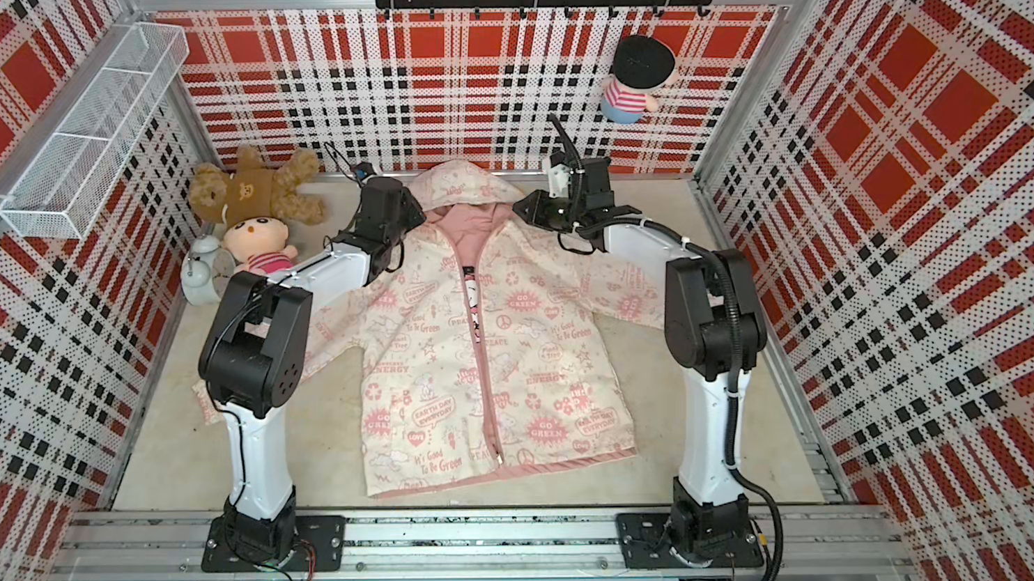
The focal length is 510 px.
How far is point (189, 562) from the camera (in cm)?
73.7
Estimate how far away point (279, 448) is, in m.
0.626
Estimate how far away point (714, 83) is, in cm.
108.6
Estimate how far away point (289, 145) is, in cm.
120.8
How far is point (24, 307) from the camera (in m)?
0.694
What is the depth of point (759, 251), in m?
1.078
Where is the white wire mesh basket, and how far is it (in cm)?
(60, 194), 69.5 cm
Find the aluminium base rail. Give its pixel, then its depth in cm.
(157, 557), 74.0 cm
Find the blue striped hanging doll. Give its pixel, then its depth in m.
(641, 63), 0.940 m
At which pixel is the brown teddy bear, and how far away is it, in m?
(252, 189), 1.091 m
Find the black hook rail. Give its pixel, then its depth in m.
(476, 1), 0.904 m
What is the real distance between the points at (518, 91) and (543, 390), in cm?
62.2
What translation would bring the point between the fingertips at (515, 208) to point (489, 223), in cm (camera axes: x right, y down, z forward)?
-4.4, 3.1, 10.0
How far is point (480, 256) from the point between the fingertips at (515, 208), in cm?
12.7
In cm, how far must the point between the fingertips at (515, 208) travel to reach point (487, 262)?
13.1
